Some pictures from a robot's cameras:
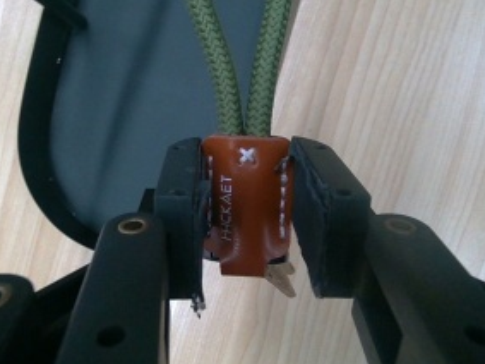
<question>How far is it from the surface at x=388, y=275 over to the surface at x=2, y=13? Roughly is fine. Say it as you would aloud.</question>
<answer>thirty-two centimetres</answer>
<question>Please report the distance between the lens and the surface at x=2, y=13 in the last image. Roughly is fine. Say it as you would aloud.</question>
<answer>twenty-six centimetres</answer>
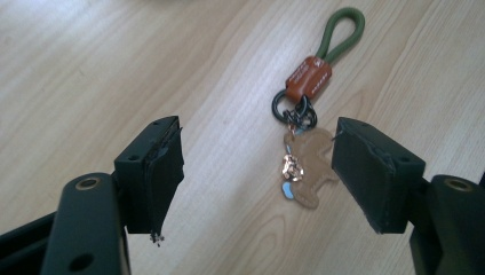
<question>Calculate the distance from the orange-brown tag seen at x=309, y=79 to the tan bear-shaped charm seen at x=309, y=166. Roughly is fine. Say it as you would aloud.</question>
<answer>seven centimetres</answer>
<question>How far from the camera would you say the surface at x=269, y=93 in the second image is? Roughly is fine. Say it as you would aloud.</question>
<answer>twenty centimetres</answer>
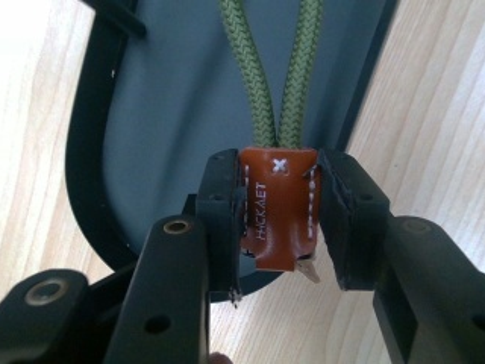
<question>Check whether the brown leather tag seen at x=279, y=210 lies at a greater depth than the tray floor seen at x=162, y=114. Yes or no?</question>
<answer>no</answer>
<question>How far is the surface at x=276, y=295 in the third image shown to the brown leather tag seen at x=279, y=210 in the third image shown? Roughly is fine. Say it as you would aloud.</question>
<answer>fourteen centimetres</answer>
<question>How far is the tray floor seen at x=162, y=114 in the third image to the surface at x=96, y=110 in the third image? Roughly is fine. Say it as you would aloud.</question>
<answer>four centimetres</answer>
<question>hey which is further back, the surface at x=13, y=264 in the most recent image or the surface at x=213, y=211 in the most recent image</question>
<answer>the surface at x=13, y=264 in the most recent image</answer>
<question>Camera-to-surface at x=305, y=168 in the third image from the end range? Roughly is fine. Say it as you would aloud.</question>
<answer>nine centimetres</answer>
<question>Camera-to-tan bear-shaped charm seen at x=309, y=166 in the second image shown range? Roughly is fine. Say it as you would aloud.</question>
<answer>eighteen centimetres</answer>
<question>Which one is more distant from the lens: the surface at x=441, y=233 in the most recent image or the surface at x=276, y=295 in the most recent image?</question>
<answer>the surface at x=276, y=295 in the most recent image</answer>
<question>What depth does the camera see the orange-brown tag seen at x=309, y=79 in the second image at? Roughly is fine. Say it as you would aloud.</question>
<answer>nineteen centimetres</answer>
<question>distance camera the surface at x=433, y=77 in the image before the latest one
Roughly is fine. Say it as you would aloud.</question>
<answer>twenty centimetres</answer>
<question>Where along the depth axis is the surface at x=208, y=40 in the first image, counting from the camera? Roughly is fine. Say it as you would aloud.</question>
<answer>ten centimetres</answer>
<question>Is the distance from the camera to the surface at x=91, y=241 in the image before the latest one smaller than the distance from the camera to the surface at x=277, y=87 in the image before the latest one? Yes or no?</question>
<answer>yes</answer>
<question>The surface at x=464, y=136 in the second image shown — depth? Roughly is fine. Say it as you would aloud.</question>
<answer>eighteen centimetres</answer>
